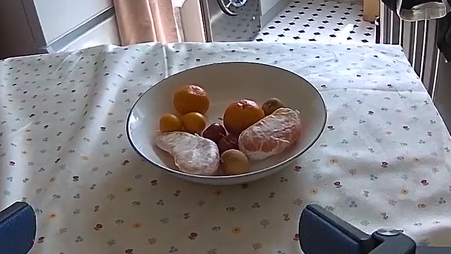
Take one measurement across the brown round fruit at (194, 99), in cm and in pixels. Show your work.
True span ≈ 4.0 cm
Edge pixels: (173, 100), (208, 99)
Span in the image = √((208 - 173)² + (100 - 99)²) = 35 px
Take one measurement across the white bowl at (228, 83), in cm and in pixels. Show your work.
True span ≈ 20.6 cm
Edge pixels: (127, 135), (326, 111)
Span in the image = √((326 - 127)² + (135 - 111)²) = 200 px
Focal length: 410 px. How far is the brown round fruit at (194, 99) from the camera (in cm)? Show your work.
Depth = focal length × true span / span in the image = 410 × 4.0 / 35 = 46.9 cm
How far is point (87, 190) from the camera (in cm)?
41.2
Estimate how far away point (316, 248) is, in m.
0.115
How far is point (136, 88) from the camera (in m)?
0.576
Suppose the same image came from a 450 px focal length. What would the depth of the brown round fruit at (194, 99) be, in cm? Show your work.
Depth = focal length × true span / span in the image = 450 × 4.0 / 35 = 51.4 cm
